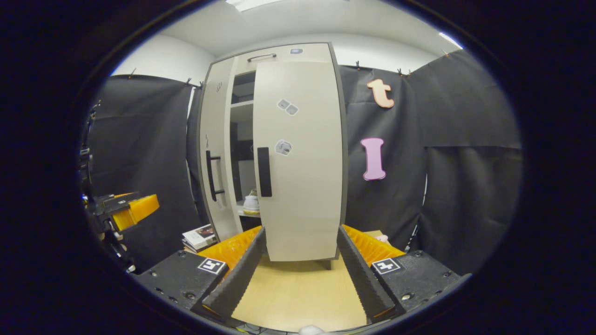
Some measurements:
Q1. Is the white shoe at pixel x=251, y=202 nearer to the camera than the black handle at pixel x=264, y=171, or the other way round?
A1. the black handle

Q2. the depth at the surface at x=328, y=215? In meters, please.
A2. about 0.436 m

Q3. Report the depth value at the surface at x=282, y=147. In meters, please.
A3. about 0.392 m

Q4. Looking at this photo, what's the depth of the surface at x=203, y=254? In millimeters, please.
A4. about 77 mm

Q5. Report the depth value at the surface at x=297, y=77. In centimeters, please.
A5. about 36.7 cm

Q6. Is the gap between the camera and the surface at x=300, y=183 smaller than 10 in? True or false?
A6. false

